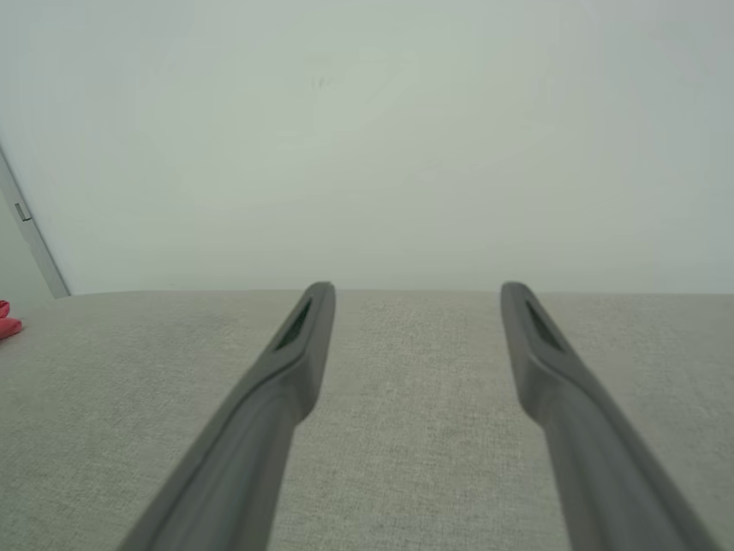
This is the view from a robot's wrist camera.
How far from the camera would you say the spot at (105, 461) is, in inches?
Estimated at 12.2 in.
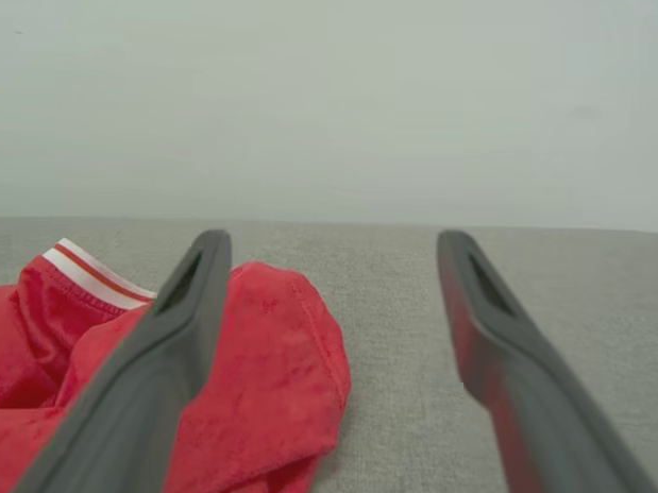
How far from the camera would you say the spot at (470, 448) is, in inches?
Estimated at 10.1 in.
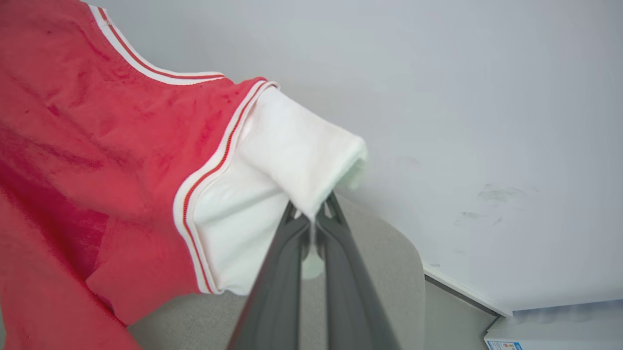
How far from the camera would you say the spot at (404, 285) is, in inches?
Estimated at 16.9 in.
